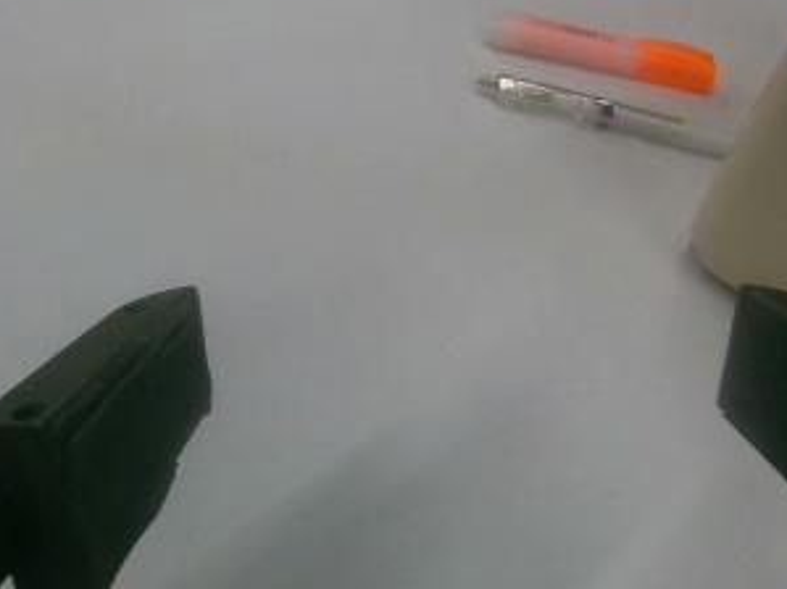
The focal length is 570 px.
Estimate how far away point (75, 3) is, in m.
0.296
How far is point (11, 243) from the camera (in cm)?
17.8
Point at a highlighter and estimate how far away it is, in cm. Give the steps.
Location: (661, 61)
Edges: (490, 23), (714, 73)
Size in pixels = sqrt((714 - 490)^2 + (73 - 23)^2) = 230 px
Real size: about 11.6 cm
Distance = focal length * real size / size in pixels = 570 * 11.6 / 230 = 28.7 cm
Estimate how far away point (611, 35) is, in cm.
29.5
